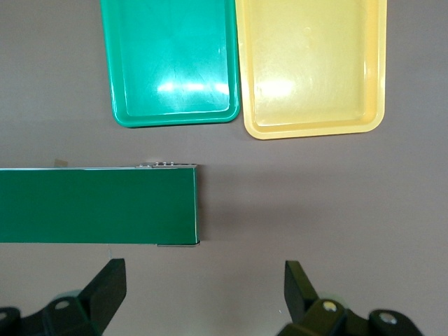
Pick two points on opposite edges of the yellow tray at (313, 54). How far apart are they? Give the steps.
Real size: about 26.5 cm
Edges: (241, 69), (384, 69)
Size in pixels = 384 - 241 = 143 px
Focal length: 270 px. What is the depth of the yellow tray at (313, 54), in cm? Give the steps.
Distance = focal length * real size / size in pixels = 270 * 26.5 / 143 = 50.0 cm
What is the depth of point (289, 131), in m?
0.526
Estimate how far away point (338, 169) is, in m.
0.551
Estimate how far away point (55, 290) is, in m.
0.636
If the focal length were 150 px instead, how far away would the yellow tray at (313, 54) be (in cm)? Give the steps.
Distance = focal length * real size / size in pixels = 150 * 26.5 / 143 = 27.8 cm
